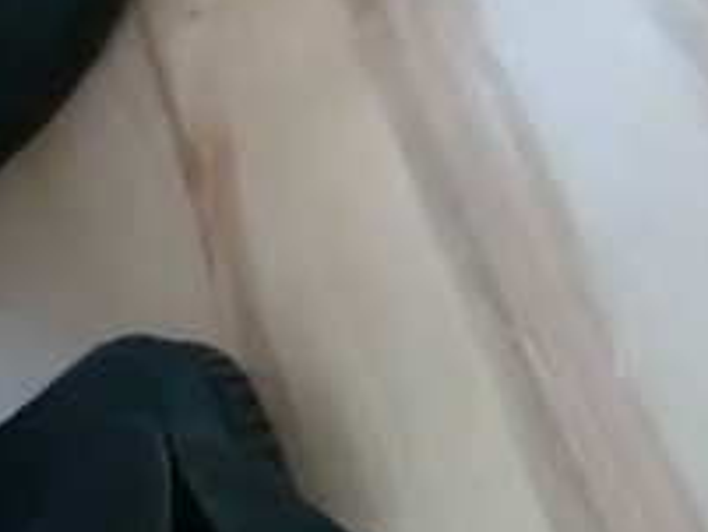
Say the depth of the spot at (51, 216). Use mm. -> Maybe 265 millimeters.
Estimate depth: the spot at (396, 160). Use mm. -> About 215 millimeters.
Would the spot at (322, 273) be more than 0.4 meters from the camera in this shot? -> No
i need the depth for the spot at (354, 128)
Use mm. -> 221 millimeters, roughly.
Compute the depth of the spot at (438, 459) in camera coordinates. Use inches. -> Around 7.8 inches.
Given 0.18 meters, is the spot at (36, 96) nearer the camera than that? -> No
